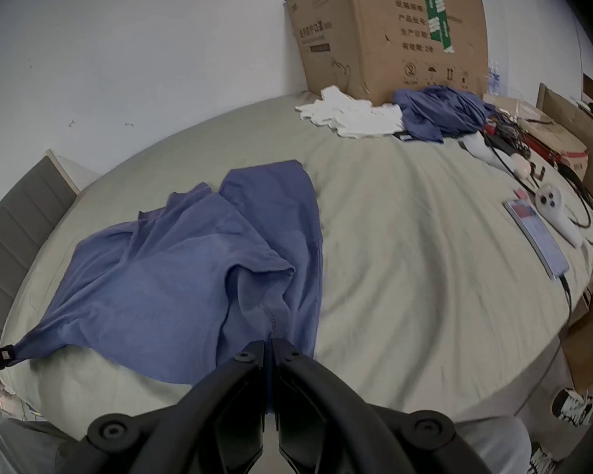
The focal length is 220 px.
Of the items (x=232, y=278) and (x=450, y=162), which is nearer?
(x=232, y=278)

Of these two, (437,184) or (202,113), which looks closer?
(437,184)

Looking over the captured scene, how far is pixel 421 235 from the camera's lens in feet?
0.791

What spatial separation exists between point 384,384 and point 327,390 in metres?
0.129

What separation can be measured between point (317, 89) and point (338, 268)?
0.897m

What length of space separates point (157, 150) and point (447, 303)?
1.061 m

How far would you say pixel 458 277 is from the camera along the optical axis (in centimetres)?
19.6

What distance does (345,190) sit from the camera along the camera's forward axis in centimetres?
31.9

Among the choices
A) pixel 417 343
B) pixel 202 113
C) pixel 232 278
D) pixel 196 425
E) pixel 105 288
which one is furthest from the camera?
pixel 202 113

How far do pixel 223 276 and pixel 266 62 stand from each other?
3.488ft

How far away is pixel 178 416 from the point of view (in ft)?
0.138

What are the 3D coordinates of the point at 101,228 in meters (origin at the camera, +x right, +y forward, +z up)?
(-0.512, 0.420, 0.031)

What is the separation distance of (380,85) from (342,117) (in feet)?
0.521

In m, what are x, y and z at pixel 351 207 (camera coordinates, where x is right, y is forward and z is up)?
(0.076, 0.293, 0.041)

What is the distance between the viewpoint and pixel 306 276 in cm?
21.9

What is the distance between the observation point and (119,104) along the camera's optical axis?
2.353ft

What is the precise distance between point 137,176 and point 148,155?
23.3cm

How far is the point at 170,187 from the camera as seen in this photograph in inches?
18.02

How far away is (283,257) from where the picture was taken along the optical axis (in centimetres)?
23.2

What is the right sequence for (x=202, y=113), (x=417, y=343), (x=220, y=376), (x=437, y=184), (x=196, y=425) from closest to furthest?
(x=196, y=425), (x=220, y=376), (x=417, y=343), (x=437, y=184), (x=202, y=113)

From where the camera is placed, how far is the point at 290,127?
0.560 m

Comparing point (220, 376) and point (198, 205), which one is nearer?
point (220, 376)

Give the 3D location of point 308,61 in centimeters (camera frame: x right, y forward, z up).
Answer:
(7.5, 75.3, 76.5)
